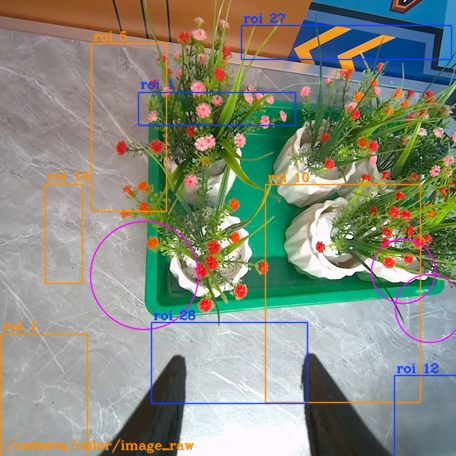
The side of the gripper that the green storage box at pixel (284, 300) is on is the right.
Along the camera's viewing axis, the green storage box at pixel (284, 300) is 285mm out.
